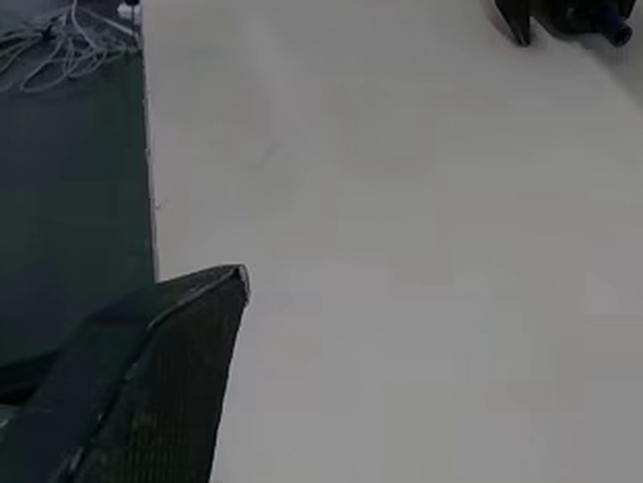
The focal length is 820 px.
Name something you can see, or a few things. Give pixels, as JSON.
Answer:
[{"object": "table", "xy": [475, 195]}]

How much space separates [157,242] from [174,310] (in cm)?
19.8

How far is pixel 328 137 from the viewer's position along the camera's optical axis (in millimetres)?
305

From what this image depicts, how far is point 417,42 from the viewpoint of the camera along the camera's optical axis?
337 millimetres

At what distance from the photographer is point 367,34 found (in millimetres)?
345

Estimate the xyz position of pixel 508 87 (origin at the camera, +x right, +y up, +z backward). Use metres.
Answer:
(0.074, 0.061, -0.312)

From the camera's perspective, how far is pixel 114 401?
69 millimetres

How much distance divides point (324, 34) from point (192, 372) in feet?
0.92

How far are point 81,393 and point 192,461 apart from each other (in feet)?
0.06

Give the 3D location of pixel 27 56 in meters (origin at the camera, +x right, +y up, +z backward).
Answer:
(-0.596, 0.382, -1.759)

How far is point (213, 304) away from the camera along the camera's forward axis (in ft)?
0.31

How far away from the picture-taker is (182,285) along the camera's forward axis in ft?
0.32

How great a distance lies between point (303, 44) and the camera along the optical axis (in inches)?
13.58

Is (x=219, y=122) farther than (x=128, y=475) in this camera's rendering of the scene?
Yes

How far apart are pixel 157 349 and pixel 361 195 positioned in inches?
8.25

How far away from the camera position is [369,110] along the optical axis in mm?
312

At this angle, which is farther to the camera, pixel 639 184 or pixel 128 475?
pixel 639 184
